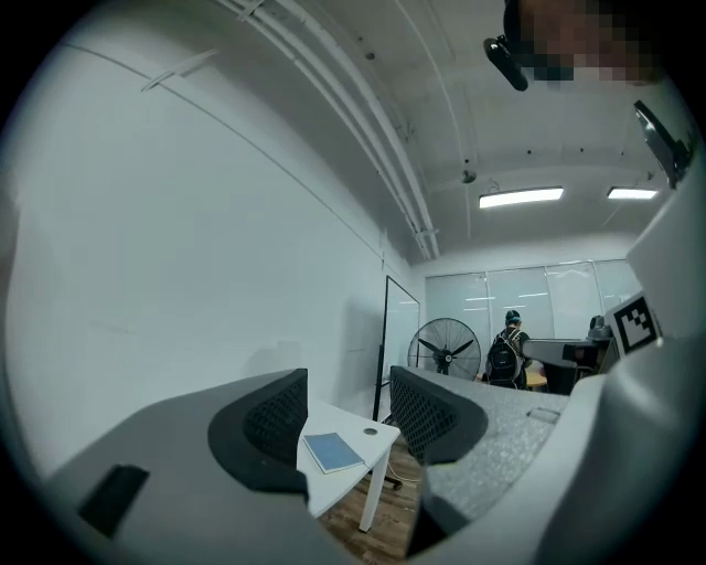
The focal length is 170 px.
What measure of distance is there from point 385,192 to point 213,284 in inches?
110.11

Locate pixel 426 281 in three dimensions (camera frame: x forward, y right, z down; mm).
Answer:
(3126, 1446, -10)

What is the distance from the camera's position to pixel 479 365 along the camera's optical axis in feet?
4.328

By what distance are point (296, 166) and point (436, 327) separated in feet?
6.161

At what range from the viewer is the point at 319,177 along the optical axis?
1.280 m

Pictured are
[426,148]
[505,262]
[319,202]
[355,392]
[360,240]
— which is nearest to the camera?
[319,202]

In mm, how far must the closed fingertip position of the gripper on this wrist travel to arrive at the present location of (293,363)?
767

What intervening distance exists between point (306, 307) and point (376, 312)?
3.324ft

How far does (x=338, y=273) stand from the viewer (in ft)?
4.425

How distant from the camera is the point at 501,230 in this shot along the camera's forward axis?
8.269 feet

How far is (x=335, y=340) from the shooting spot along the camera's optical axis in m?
1.231

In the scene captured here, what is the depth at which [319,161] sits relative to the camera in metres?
1.290

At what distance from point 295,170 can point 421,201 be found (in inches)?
59.71

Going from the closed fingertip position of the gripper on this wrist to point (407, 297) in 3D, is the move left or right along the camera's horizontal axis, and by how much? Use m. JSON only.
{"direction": "right", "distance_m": 0.625}

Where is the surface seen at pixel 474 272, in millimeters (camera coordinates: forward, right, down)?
(2639, 2222, -191)

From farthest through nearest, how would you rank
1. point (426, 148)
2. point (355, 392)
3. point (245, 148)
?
point (426, 148) → point (355, 392) → point (245, 148)

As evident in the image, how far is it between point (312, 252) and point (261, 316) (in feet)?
1.821

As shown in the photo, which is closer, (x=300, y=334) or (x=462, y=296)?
(x=300, y=334)

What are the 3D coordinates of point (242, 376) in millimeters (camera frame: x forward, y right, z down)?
(641, -527, 450)

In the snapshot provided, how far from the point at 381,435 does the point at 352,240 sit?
4.892ft

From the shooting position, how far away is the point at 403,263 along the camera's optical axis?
297.1 cm

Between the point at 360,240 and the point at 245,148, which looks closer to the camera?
the point at 245,148

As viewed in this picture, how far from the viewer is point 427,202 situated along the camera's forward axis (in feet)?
7.935

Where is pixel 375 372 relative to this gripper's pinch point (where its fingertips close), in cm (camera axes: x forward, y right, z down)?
(159.4, 24.1, 94.8)

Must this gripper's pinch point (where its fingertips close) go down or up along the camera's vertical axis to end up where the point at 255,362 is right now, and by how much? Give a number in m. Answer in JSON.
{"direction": "down", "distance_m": 0.346}

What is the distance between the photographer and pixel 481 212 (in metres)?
2.790
